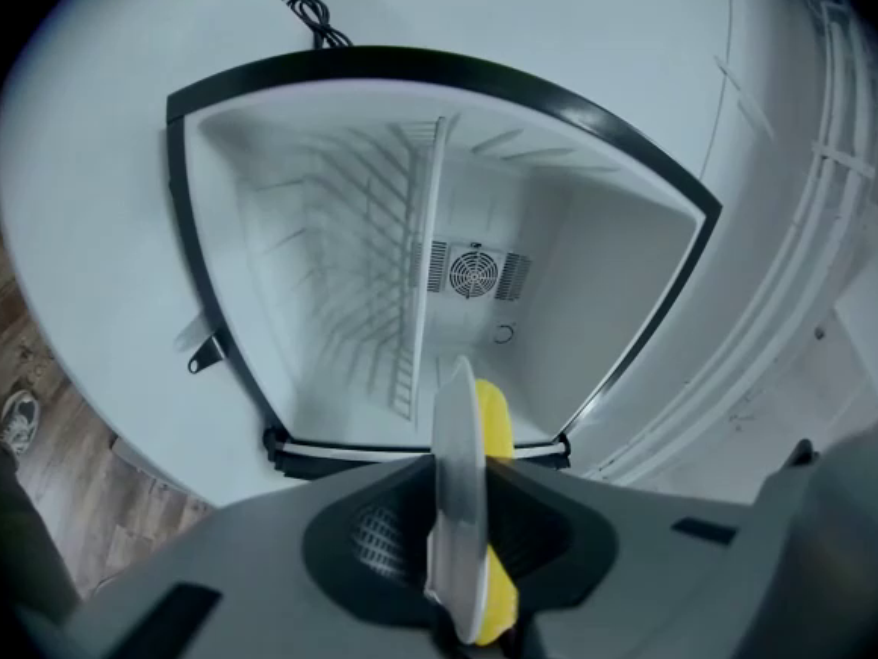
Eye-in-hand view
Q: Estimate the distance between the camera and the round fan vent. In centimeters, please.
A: 36
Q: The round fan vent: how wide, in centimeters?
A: 8
